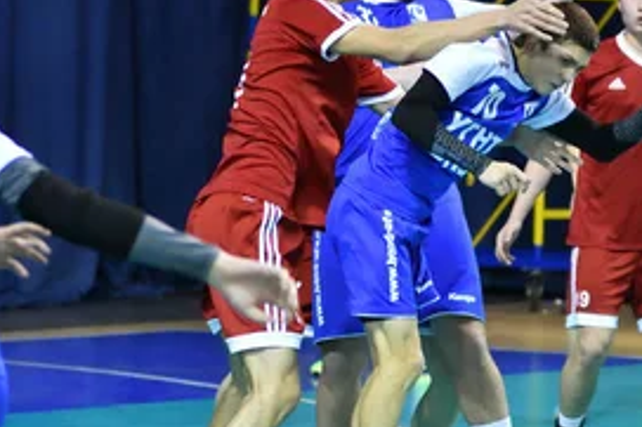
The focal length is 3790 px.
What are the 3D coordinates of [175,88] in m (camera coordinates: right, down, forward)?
(-0.97, -0.84, 25.38)

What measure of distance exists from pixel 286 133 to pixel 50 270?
13.5m

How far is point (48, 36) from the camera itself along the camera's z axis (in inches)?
936

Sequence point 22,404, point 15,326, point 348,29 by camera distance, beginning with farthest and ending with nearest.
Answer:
point 15,326 > point 22,404 > point 348,29

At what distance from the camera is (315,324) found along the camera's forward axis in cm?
1133

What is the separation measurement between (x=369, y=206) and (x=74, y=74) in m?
13.4

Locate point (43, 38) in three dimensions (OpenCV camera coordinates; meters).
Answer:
(-1.74, -1.09, 23.76)

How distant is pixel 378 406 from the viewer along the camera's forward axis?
410 inches

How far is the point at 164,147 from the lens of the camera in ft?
83.2

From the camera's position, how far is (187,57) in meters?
25.4

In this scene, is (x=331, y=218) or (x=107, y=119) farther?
(x=107, y=119)

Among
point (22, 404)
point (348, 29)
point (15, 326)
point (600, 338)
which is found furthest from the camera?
point (15, 326)

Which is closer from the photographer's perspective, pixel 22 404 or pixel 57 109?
pixel 22 404

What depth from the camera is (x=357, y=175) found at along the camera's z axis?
1088 centimetres

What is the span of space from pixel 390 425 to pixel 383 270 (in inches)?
18.1

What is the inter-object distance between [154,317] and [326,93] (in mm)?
12391

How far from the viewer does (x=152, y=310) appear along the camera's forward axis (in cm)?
2383

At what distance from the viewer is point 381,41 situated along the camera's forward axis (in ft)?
32.7

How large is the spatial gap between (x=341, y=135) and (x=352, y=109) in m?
0.12

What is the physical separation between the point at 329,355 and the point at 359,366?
100mm

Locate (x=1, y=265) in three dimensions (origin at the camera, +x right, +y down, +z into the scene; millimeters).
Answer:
(-584, 95, 6936)

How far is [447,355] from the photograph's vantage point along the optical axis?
11.5 meters

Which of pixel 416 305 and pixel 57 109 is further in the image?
pixel 57 109
